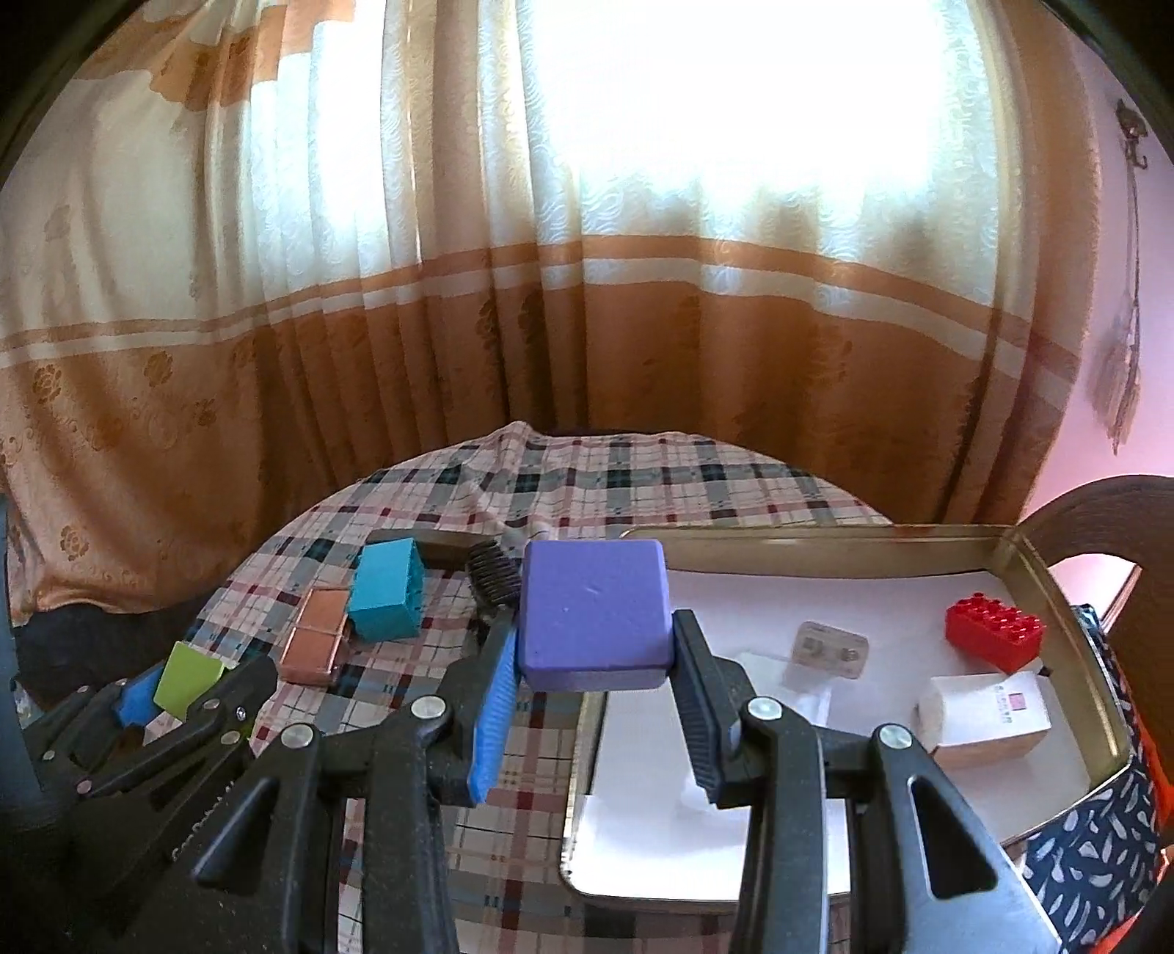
**Question:** In a swap of the purple block @ [596, 617] and the teal block @ [385, 607], is the purple block @ [596, 617]'s trip across the image toward the right or left?
A: right
B: left
**Answer:** B

**Question:** Suppose someone pokes the teal block @ [385, 607] so it slides right in the picture; does it go toward the centre or away from the centre of the frame?
A: away from the centre
B: toward the centre
**Answer:** B

**Question:** Looking at this photo directly, which side of the picture is the tray @ [772, 551] on, left or right?
A: right
B: left
**Answer:** A

